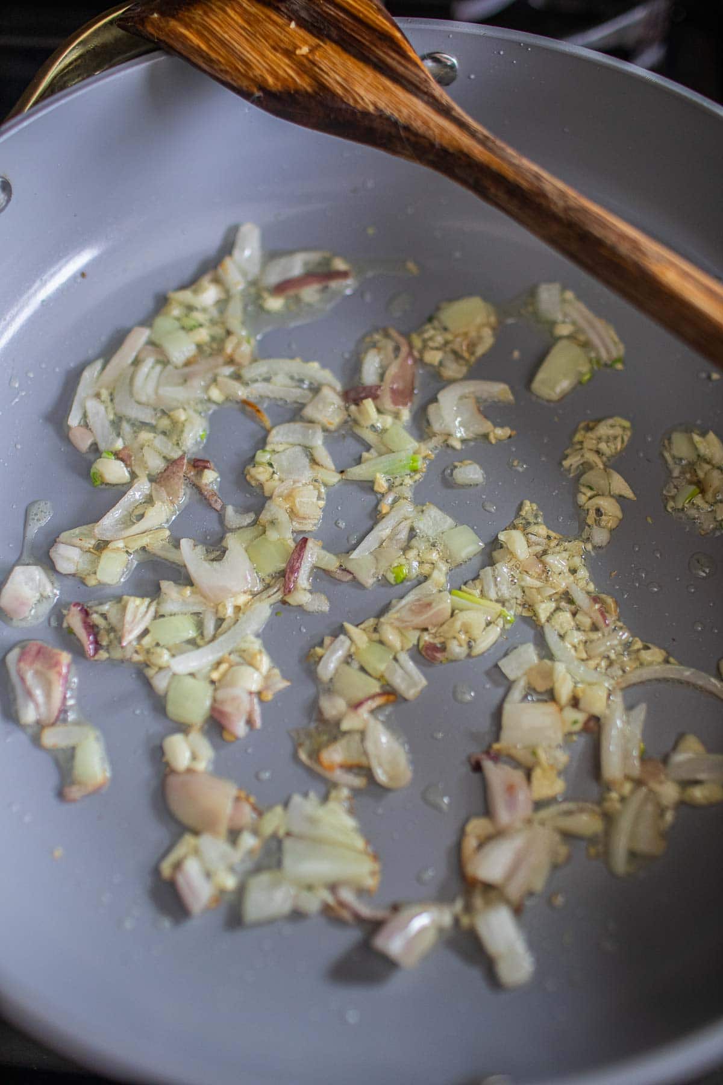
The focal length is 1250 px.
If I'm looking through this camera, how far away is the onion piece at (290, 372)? 40.6 centimeters.
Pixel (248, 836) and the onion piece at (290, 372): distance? 15.0 centimeters.
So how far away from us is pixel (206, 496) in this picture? 38.7 centimeters.
